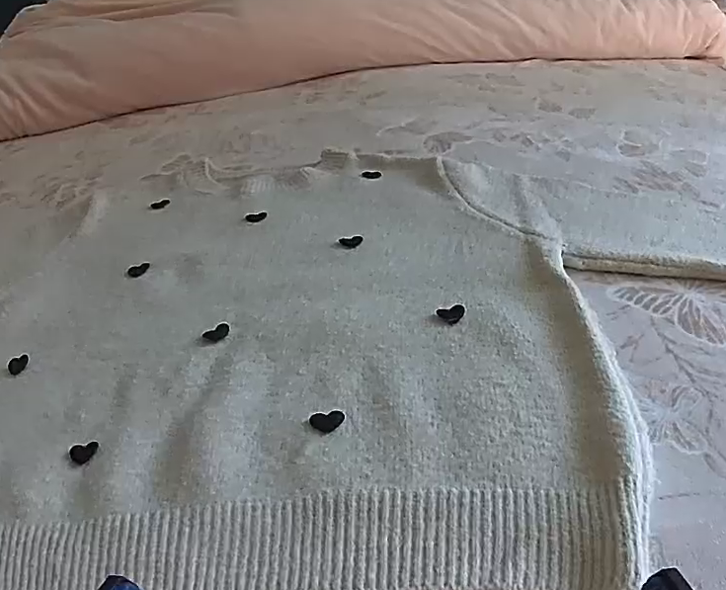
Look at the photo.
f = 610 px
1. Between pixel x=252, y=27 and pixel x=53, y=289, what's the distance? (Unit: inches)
Measured point to point, pixel x=252, y=27 and pixel x=53, y=289 are 25.5 in apart.
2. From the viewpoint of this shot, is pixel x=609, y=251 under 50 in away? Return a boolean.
True
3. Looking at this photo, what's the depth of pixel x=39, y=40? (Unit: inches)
The estimated depth of pixel x=39, y=40 from the camera is 38.8 in.
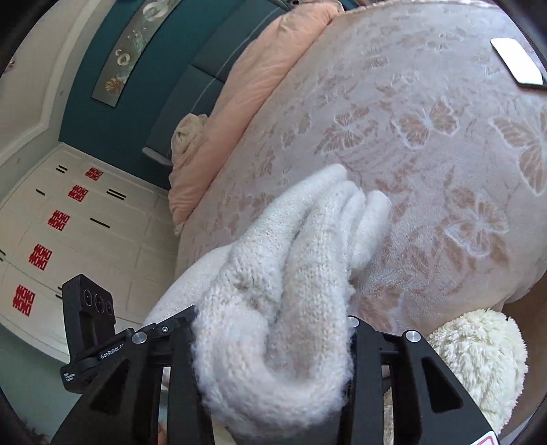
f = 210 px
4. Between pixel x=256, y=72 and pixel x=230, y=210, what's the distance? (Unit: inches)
Measured point to point, pixel x=256, y=72 and pixel x=230, y=210 are 32.0 in apart.
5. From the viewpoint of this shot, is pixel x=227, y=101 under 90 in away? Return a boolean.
True
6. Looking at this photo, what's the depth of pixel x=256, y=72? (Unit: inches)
The estimated depth of pixel x=256, y=72 from the camera is 35.8 in.
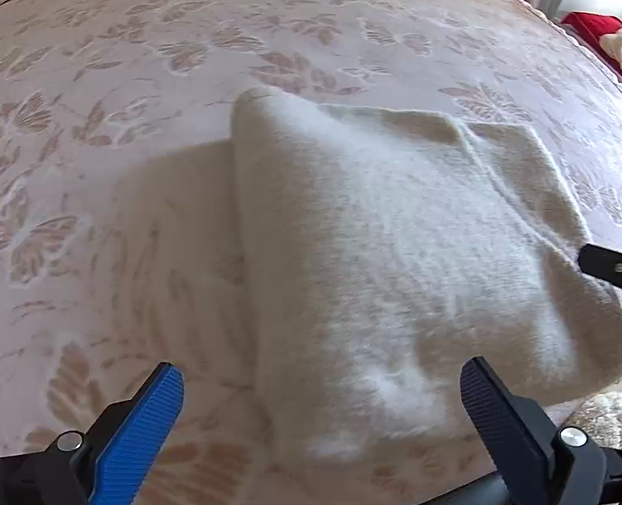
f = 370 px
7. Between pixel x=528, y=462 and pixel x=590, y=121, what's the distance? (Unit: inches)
Measured point to point, pixel x=528, y=462 and pixel x=590, y=121 are 27.0 in apart.
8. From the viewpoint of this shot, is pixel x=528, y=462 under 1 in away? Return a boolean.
False
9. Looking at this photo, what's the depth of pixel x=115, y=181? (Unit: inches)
The estimated depth of pixel x=115, y=181 from the camera is 10.8 in.
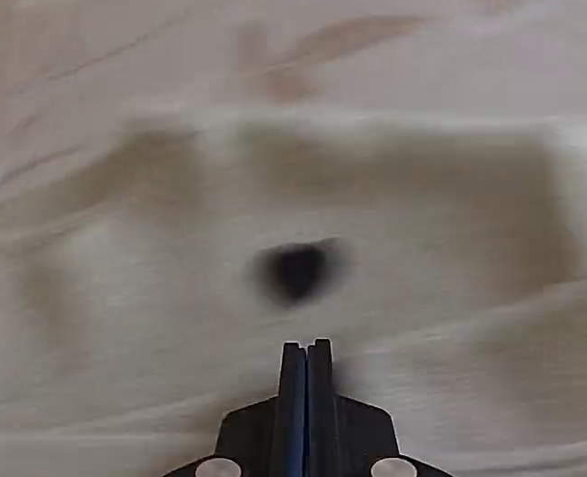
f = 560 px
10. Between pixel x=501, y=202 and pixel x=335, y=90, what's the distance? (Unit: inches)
Measured point to point, pixel x=501, y=202 and pixel x=335, y=90 are 2.5 in apart.
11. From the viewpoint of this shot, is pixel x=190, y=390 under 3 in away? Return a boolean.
False
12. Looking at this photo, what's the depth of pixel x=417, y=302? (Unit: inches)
The estimated depth of pixel x=417, y=302 from the camera is 5.4 in.
